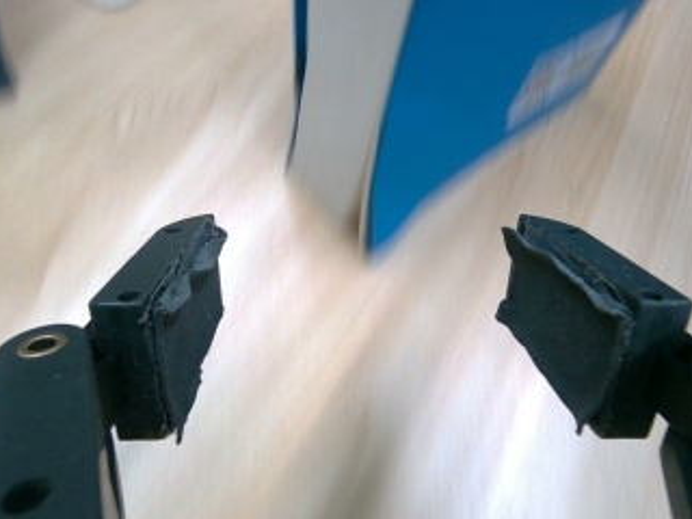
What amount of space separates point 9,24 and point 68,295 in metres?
0.166

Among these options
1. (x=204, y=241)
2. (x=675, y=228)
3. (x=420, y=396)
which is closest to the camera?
(x=204, y=241)

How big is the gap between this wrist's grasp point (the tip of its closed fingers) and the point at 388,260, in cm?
6.0

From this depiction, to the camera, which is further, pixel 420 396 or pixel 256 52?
pixel 256 52

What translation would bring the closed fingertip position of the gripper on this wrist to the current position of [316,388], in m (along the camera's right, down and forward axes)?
(-0.016, 0.037, 0.032)

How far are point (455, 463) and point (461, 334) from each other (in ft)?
0.136

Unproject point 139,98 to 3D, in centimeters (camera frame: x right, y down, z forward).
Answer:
(-9.2, -7.2, 20.6)

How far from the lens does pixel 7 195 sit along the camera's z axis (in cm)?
17.1

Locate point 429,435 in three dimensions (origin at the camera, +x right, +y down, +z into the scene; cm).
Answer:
(2.5, 5.2, 13.9)

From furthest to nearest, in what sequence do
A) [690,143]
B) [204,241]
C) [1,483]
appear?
1. [690,143]
2. [204,241]
3. [1,483]

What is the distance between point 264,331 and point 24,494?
10.4 centimetres

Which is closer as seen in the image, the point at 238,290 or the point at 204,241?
the point at 204,241

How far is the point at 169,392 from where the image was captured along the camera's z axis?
0.077 metres

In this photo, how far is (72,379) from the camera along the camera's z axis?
0.061 metres

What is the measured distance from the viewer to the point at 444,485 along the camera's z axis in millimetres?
133

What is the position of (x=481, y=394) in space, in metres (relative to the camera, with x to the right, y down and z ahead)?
(0.042, 0.042, 0.148)

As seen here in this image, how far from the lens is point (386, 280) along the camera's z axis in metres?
0.167

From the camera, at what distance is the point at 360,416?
0.461ft

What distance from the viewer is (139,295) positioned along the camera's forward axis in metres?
0.073

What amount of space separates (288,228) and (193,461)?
8.5cm

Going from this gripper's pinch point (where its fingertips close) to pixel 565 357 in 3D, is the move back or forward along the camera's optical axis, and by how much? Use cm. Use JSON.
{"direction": "back", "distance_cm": 3.8}

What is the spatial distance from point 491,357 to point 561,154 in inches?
4.31

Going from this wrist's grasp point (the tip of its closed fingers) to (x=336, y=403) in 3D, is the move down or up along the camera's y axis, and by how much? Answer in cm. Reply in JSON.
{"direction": "down", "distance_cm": 4.1}

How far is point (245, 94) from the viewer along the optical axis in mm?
214

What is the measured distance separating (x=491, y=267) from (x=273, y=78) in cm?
13.4

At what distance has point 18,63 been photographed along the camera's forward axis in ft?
0.693

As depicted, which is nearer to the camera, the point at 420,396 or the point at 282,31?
the point at 420,396
